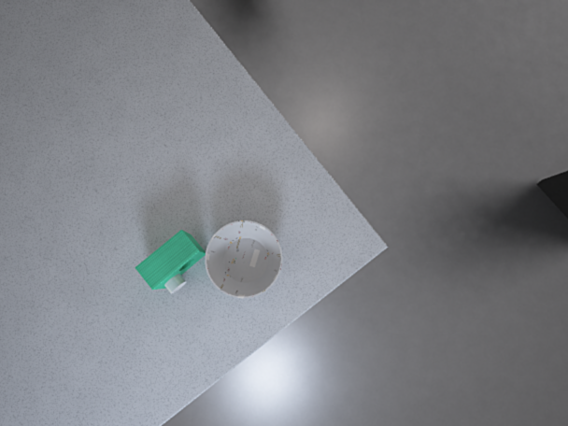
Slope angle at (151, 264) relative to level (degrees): 0
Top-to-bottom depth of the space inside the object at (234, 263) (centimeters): 4.0
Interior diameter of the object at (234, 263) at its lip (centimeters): 10.1
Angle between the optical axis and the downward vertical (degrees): 12
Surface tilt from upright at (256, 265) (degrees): 90
